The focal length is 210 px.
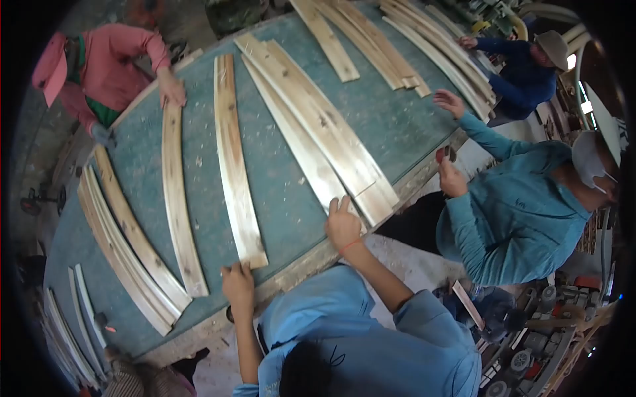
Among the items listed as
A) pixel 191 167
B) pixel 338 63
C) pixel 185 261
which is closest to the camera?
pixel 185 261

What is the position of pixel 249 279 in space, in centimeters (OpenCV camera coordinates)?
(-16.7, 18.3, 41.9)

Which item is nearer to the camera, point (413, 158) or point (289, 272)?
point (289, 272)

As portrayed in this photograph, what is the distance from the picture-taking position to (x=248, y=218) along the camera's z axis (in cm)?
49.8

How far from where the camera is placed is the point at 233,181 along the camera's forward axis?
50.2cm

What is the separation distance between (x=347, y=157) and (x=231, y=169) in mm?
307

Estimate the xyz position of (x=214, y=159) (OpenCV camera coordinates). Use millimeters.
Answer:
(-318, -118, 534)

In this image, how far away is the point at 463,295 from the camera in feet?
3.621

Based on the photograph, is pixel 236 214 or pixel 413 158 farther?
pixel 413 158

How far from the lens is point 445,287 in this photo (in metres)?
1.502

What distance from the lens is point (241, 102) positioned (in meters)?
0.556

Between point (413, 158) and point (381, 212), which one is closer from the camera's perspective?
point (381, 212)

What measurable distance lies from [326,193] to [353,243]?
0.152m

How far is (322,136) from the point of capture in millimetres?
512

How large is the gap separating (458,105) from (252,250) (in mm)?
740

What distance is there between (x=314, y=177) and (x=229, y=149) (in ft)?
0.828

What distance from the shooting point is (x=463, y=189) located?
17.46 inches

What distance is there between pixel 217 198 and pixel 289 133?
0.887 feet

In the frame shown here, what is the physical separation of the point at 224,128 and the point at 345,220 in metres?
0.424

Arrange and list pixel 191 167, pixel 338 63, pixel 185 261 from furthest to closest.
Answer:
pixel 338 63
pixel 191 167
pixel 185 261

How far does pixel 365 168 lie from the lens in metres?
0.513

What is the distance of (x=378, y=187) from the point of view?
0.528 m

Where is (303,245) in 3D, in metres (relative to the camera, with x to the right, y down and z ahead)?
(-0.050, 0.119, 0.516)
